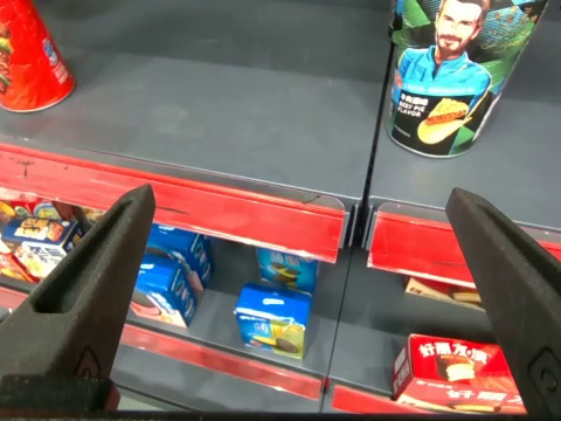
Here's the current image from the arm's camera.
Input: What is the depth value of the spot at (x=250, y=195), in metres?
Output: It's about 0.272 m away.
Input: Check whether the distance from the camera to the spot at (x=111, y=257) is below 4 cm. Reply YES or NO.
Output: NO
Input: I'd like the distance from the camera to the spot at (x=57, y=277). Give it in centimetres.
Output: Roughly 8.0 cm from the viewpoint.
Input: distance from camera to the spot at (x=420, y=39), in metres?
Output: Approximately 0.228 m.
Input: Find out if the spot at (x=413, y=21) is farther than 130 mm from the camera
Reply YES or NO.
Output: YES
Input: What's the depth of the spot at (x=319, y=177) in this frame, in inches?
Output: About 10.7 in from the camera.
